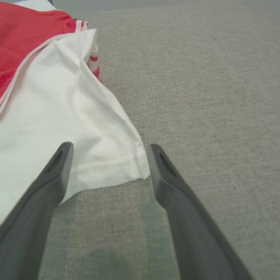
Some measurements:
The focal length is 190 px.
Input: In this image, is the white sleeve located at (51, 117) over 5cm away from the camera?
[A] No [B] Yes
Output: [B]
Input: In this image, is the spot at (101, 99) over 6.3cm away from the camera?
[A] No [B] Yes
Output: [B]
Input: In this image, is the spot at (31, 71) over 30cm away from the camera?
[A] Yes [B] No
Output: [B]
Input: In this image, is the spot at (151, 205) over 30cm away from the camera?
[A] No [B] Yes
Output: [A]
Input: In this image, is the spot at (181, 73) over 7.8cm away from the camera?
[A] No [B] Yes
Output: [B]
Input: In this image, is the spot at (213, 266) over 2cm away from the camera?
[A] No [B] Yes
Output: [B]
